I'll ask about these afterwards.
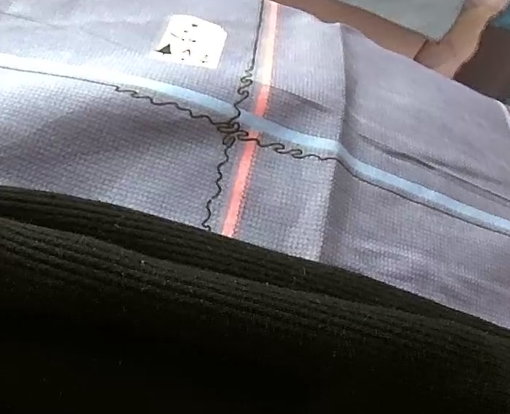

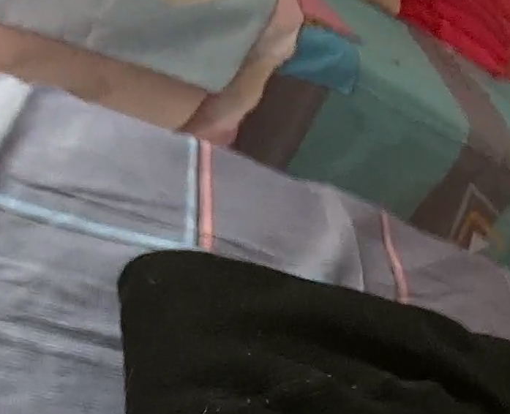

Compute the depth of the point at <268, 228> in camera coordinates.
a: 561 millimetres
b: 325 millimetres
b: 325 millimetres
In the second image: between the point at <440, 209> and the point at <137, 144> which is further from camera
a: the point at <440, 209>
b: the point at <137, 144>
a: the point at <440, 209>
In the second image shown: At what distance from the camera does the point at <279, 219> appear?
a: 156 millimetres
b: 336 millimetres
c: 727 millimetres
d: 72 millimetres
b: 336 millimetres
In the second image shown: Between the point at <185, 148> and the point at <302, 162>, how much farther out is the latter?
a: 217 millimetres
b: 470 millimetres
b: 470 millimetres
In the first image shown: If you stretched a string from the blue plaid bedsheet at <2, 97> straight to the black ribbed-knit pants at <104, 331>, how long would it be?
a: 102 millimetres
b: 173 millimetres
a: 102 millimetres
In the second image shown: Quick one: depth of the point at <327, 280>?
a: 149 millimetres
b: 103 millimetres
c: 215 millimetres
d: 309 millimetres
d: 309 millimetres
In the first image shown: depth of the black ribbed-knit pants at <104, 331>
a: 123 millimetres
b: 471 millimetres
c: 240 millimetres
a: 123 millimetres
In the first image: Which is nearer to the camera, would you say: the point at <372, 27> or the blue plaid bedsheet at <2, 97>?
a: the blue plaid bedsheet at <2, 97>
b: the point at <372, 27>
a: the blue plaid bedsheet at <2, 97>
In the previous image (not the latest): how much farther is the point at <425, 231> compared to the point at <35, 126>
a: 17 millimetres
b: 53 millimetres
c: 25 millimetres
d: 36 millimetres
d: 36 millimetres
